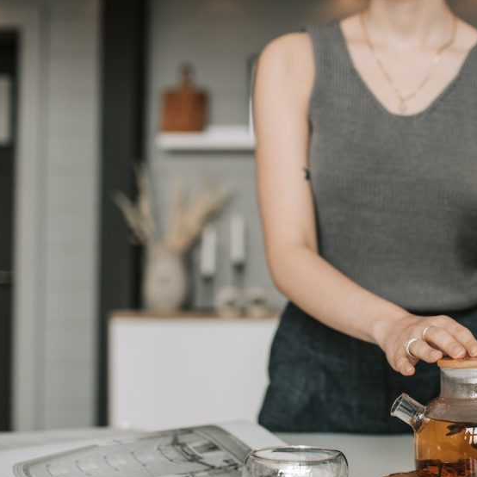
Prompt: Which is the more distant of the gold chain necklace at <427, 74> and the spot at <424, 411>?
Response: the gold chain necklace at <427, 74>

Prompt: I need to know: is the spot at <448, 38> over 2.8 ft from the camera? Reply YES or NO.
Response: YES

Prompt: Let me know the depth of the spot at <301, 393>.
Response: 5.6 ft

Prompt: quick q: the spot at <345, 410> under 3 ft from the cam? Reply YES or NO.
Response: NO

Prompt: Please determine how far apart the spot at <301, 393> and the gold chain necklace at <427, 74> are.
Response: 1.6 ft

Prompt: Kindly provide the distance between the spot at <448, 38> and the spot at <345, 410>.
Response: 1.8 ft

